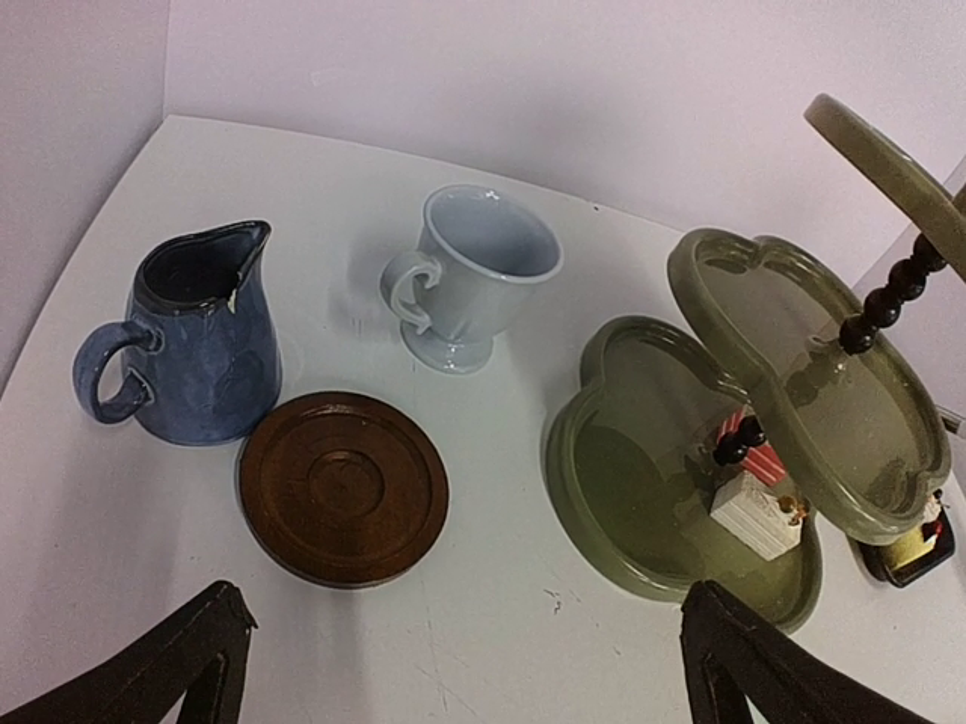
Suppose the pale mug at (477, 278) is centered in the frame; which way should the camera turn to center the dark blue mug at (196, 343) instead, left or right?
left
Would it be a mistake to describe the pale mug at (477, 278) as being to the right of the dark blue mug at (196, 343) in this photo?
no
